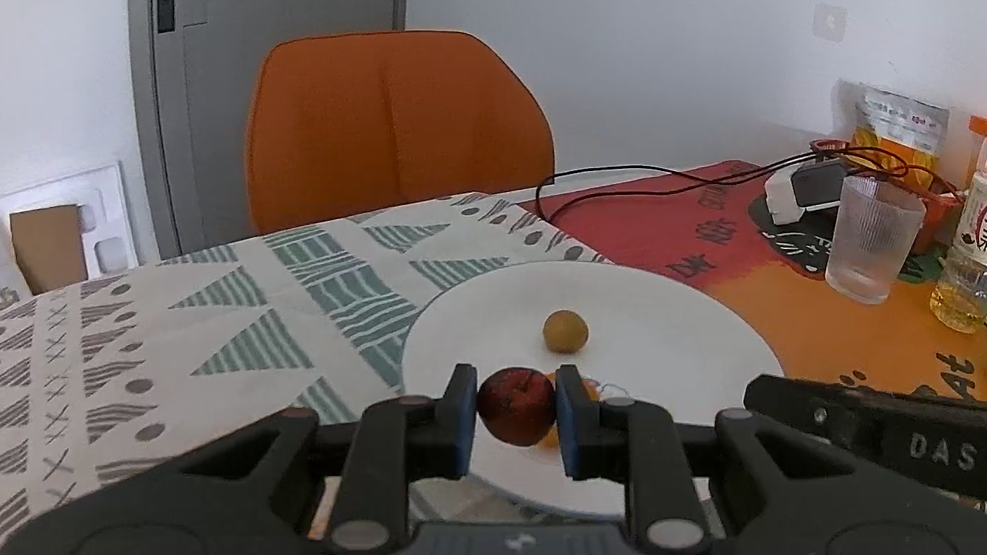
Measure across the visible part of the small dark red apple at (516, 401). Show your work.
Physical span ≈ 2.0 cm
Opposite edges: (516, 367), (516, 445)
Span in pixels = 445 − 367 = 78 px
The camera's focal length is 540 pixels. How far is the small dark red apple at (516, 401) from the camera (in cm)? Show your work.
Depth = focal length × physical span ÷ span in pixels = 540 × 2.0 ÷ 78 = 13.8 cm
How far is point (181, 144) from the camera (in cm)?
133.7
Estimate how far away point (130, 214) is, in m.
1.304
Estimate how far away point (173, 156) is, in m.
1.333
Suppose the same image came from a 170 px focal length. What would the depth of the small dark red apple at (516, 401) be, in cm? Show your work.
Depth = focal length × physical span ÷ span in pixels = 170 × 2.0 ÷ 78 = 4.4 cm
